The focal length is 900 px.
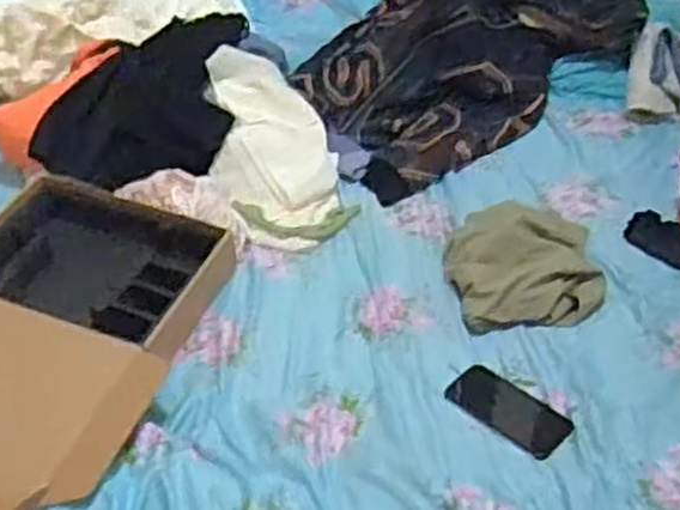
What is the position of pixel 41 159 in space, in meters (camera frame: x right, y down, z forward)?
(-0.462, -0.147, 1.385)

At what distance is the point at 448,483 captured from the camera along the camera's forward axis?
41.54 inches

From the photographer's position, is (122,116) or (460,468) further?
(122,116)

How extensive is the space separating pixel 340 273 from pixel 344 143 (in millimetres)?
267

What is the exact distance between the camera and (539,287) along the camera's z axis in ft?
4.138

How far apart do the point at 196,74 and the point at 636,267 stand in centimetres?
75.2

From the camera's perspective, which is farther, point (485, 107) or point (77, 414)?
point (485, 107)

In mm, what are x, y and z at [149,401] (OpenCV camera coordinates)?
(-240, 184, 1127)

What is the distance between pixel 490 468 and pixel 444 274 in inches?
13.42

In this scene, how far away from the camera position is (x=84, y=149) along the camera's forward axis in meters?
1.399

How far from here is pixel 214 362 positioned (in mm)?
1210

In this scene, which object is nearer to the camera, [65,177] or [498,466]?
[498,466]

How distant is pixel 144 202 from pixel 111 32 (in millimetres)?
378

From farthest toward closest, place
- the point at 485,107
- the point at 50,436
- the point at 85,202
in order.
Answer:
the point at 485,107 → the point at 85,202 → the point at 50,436

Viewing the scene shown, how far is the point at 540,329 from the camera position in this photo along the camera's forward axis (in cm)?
124.6

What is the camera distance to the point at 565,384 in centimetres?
117.4

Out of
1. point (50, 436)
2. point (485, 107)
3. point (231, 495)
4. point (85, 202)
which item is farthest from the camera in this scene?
point (485, 107)

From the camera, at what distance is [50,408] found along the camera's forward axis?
1149 mm

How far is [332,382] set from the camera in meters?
1.190

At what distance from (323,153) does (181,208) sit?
0.875 feet

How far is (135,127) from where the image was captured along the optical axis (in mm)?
1426

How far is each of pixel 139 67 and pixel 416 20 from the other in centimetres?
49.5

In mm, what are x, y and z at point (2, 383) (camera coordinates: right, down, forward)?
(-433, 166, 1152)
